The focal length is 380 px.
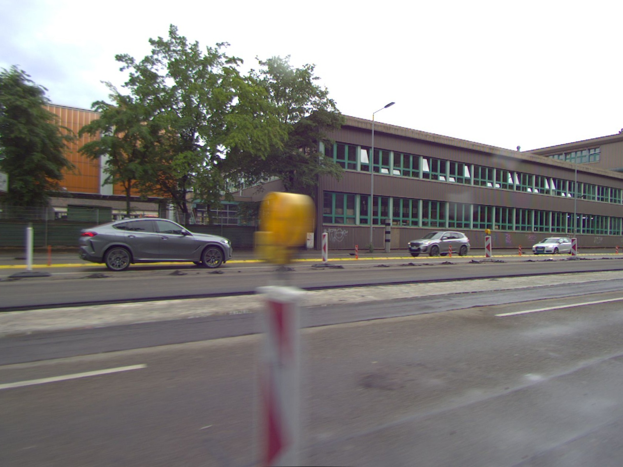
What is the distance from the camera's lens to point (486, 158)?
4042cm

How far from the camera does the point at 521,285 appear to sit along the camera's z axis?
10288mm

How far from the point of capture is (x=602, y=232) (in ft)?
175

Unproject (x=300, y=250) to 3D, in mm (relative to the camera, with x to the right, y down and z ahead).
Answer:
(-717, 1082, 24913)

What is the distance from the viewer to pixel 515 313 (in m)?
6.67

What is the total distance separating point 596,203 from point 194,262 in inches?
2306

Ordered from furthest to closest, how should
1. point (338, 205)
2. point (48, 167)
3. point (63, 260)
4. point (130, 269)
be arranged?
point (338, 205), point (48, 167), point (63, 260), point (130, 269)

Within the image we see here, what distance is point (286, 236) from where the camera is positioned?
2914 centimetres

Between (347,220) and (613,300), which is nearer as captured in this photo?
(613,300)

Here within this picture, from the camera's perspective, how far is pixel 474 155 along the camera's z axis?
39556 mm

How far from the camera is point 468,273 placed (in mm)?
12579

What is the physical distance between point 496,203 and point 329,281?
37558 mm

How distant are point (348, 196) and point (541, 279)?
2211cm

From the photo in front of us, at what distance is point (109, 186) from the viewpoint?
133 feet

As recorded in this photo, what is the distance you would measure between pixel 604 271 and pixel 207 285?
49.0ft

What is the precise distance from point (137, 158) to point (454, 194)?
28818 mm

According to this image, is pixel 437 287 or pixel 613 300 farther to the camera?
pixel 437 287

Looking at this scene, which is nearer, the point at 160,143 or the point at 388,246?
the point at 160,143

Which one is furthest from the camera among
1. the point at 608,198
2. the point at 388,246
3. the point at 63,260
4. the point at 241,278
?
the point at 608,198

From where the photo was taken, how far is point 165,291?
7.67 metres

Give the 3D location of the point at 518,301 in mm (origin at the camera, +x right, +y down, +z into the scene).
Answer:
(4194, 1333, 7758)

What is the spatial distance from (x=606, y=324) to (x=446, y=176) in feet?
110

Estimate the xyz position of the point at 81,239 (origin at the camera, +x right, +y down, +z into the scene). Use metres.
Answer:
(-6.97, 0.18, 11.64)
